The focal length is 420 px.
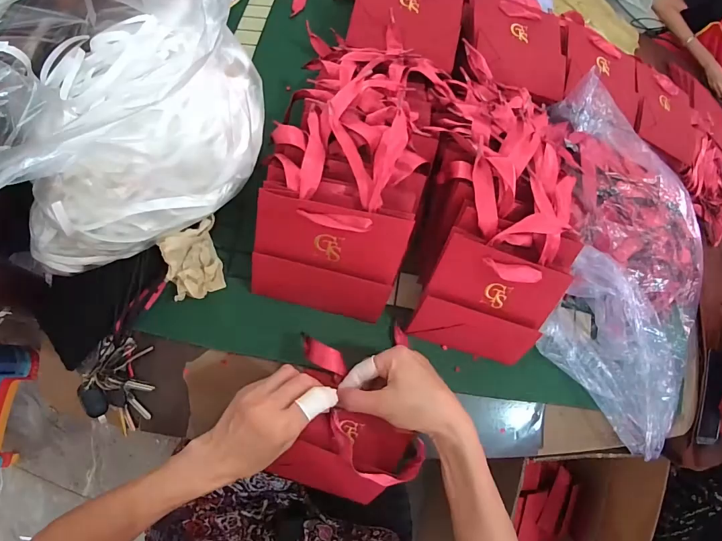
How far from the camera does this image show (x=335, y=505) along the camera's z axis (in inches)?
19.38

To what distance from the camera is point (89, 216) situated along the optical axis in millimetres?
312

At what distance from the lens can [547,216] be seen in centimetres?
36.5

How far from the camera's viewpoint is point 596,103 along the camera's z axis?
45.3 centimetres

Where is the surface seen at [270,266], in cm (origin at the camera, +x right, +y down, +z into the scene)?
(-8.9, -0.4, 40.4)

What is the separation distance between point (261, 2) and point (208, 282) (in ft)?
1.497

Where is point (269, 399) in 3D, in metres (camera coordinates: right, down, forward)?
(-0.072, 0.103, 0.312)

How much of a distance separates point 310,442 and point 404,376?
5.05 inches

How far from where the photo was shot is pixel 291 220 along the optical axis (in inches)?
14.79

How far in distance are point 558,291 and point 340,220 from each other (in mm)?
235

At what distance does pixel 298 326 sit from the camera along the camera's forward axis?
0.441 meters

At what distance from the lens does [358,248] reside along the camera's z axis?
0.389m

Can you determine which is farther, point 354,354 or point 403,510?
point 403,510

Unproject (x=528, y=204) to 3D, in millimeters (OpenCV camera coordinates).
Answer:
(171, -68, 395)

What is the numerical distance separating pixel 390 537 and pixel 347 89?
1.747 feet

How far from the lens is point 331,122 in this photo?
370 millimetres

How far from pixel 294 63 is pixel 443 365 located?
0.446 m

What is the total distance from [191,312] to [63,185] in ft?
0.657

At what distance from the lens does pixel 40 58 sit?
10.88 inches
